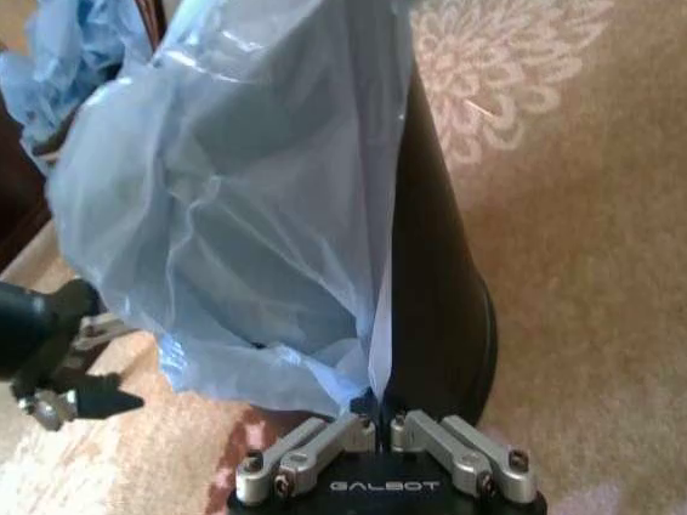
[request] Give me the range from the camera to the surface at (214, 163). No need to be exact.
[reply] 18 centimeters
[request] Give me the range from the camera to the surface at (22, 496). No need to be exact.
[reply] 64 centimeters
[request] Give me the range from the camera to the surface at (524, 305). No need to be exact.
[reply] 35 centimeters
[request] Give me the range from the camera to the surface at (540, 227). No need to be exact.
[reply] 38 centimeters
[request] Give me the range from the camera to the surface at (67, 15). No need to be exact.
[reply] 121 centimeters
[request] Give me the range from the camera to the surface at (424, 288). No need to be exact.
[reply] 26 centimeters
